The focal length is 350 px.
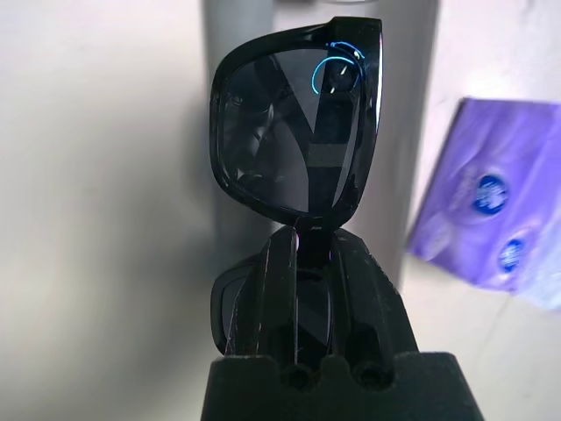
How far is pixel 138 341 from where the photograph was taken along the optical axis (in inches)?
7.03

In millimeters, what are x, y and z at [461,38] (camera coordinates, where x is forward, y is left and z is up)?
(227, -122, 114)

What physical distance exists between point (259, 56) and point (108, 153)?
80 mm

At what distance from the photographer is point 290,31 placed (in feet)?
0.335

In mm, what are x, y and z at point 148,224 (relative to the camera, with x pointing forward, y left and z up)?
(162, 60, -7)

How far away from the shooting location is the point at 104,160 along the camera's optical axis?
0.144 metres

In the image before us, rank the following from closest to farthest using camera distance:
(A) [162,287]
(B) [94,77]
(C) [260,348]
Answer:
(C) [260,348] → (B) [94,77] → (A) [162,287]

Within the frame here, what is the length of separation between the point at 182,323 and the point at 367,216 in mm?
134

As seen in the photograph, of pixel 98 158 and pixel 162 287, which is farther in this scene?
pixel 162 287

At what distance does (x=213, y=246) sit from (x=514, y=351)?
479mm

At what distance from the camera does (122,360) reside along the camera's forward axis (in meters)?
0.177

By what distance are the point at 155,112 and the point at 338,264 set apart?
102mm

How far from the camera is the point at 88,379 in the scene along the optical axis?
0.171 metres

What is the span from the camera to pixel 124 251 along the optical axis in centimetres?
16.0

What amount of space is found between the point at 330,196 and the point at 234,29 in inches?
3.58

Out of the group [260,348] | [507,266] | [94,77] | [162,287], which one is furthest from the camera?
[507,266]

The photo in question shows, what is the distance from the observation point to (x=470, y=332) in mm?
373

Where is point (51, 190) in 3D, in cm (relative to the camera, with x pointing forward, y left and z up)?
(13.8, 9.1, 0.8)

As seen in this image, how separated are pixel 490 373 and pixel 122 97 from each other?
0.519 metres

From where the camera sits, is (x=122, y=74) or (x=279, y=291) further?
(x=122, y=74)

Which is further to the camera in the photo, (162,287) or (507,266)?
(507,266)

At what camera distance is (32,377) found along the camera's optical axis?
6.20 inches

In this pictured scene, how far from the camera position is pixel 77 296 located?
0.511 feet
